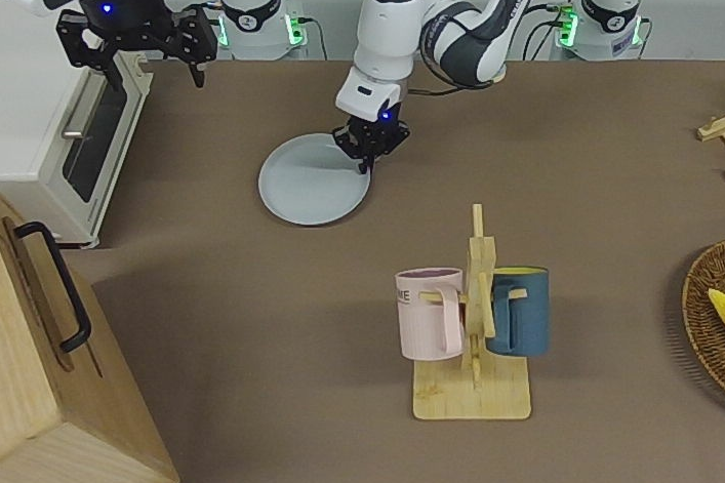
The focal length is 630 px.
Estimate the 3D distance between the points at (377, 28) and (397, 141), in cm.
24.9
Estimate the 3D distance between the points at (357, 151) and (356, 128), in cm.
5.8
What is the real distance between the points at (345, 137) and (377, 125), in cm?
7.0
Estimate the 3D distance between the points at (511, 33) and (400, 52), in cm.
15.9
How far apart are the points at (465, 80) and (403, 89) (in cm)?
10.0
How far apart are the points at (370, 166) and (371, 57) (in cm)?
24.6
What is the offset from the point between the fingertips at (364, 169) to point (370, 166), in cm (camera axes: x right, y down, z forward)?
1.2, -0.5, -1.6
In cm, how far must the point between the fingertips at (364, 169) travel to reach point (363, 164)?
2.3
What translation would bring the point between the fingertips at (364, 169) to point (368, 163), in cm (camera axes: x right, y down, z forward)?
1.0, -1.0, -2.3
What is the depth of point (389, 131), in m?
1.029
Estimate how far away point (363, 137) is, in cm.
101.2
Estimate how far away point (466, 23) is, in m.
0.869
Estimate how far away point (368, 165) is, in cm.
107.2
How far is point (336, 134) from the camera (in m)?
1.004
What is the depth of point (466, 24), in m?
0.869
